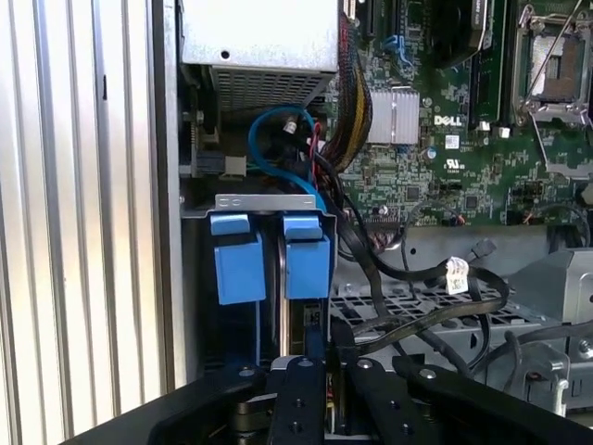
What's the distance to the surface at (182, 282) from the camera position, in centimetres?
~14.9 cm
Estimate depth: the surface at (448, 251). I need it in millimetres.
~344 mm
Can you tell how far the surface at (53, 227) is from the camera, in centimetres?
~29.2 cm
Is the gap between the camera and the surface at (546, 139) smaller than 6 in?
no
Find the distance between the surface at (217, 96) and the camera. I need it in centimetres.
~18.5 cm
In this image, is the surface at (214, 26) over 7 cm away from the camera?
yes
